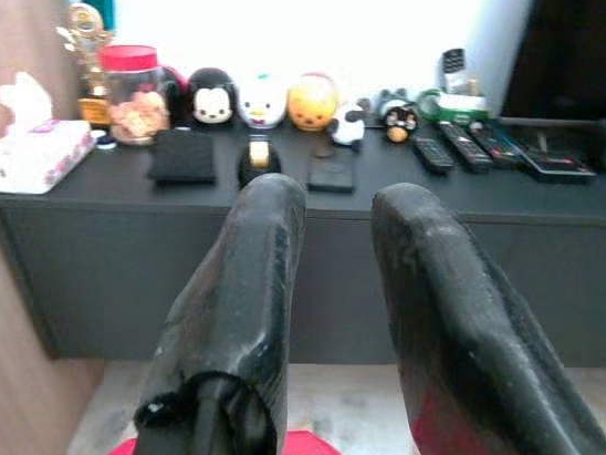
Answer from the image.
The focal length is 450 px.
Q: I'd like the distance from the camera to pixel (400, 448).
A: 91 cm
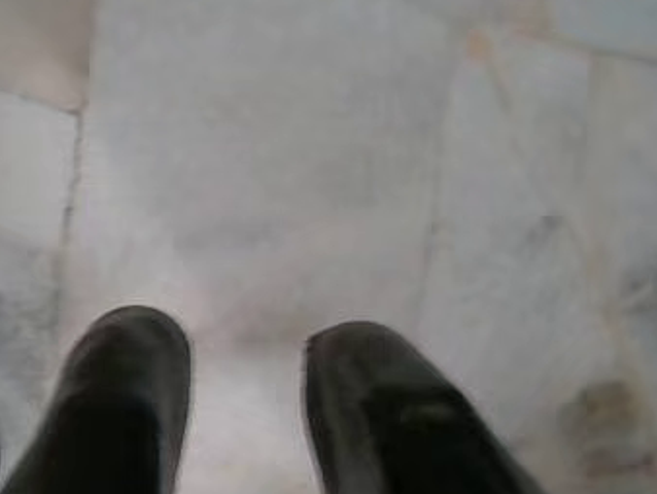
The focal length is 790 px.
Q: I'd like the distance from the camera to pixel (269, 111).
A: 65 cm
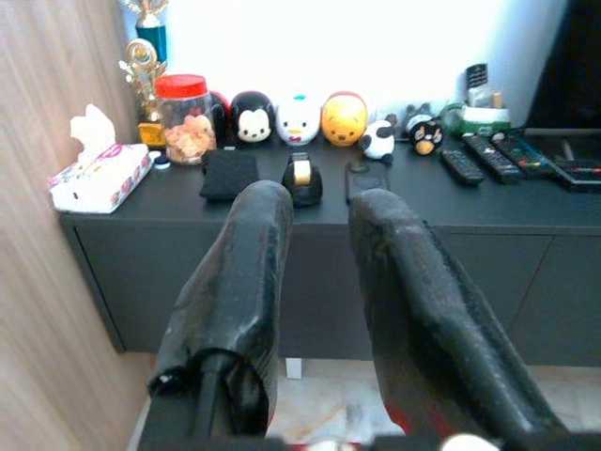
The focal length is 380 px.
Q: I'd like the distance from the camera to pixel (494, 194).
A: 65 cm
